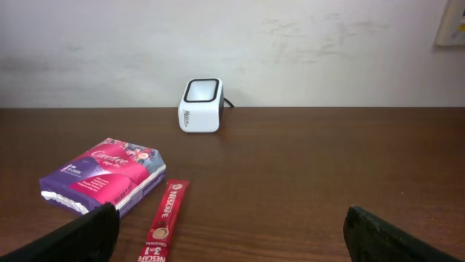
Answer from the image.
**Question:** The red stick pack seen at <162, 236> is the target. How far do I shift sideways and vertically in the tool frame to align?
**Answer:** It's 0.083 m left and 0.164 m down.

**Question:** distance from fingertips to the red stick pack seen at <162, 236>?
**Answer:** That's about 0.227 m.

